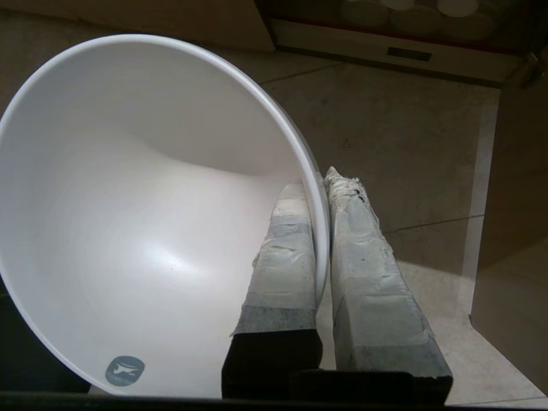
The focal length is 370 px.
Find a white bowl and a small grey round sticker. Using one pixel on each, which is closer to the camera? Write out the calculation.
White bowl: at (149, 152), depth ≈ 15.1 cm
Small grey round sticker: at (124, 371), depth ≈ 13.0 cm
Comparison: 13.0 < 15.1
Closer to the camera: small grey round sticker
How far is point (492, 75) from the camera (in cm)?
60.8
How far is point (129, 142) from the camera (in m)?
0.145
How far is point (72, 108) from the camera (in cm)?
12.1
